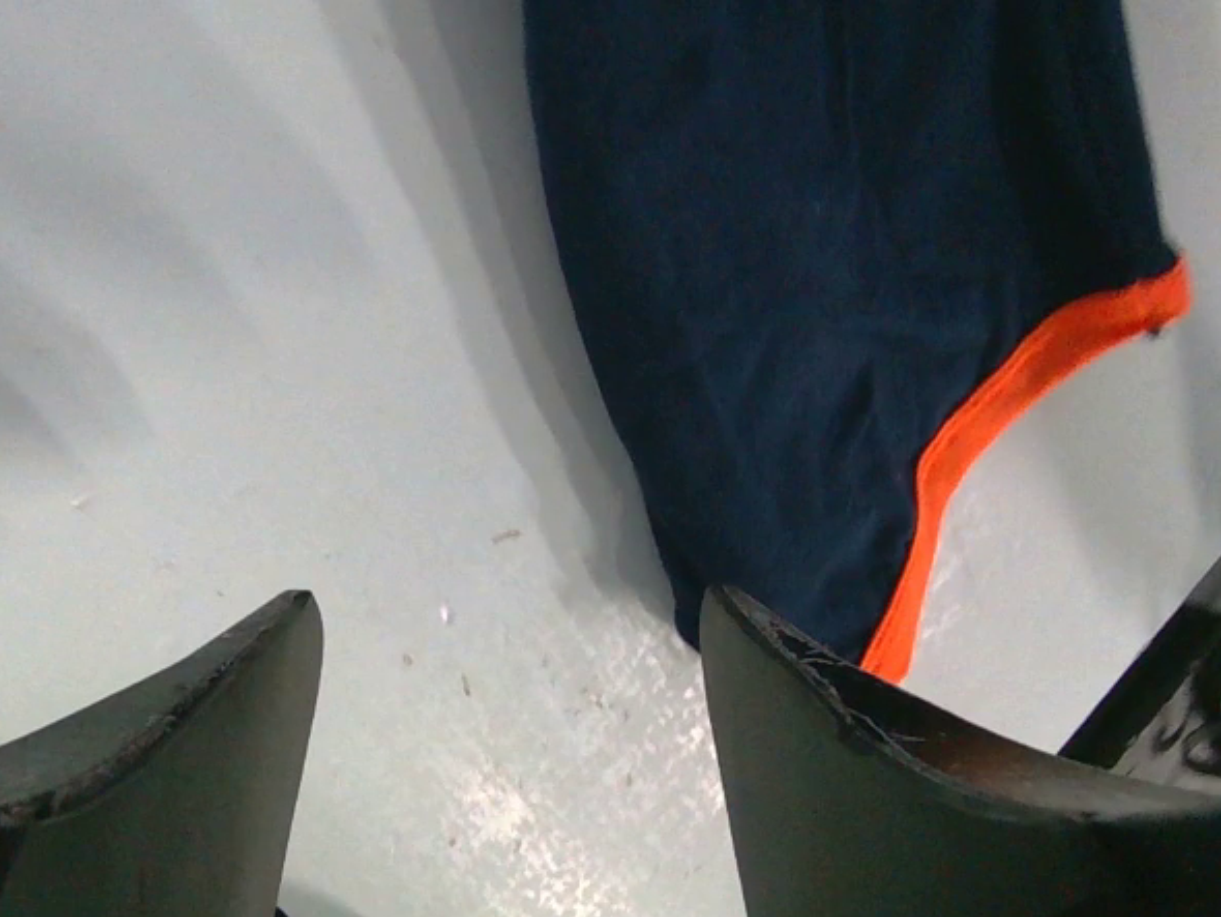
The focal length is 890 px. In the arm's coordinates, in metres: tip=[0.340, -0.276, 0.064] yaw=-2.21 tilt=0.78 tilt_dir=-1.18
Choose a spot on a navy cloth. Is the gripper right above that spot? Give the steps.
Navy cloth: at (849, 174)
Where the gripper would land: (397, 536)
Error right in the picture: about 0.119 m
Error up in the picture: about 0.081 m
Picture right, in the arm's axes = (cos(yaw), sin(yaw)) = (cos(-2.21), sin(-2.21)) = (-0.597, -0.803)
Picture up, in the arm's axes = (-sin(yaw), cos(yaw)) = (0.803, -0.597)
Move = error right * picture right + error up * picture up = 0.119 * (-0.597, -0.803) + 0.081 * (0.803, -0.597) = (-0.006, -0.144) m
New position = tip + move = (0.340, -0.276) + (-0.006, -0.144) = (0.334, -0.420) m
Length of the move = sqrt((-0.006)^2 + (-0.144)^2) = 0.144 m
Lined up (within 0.02 m)? 0.144 >= 0.02, so no
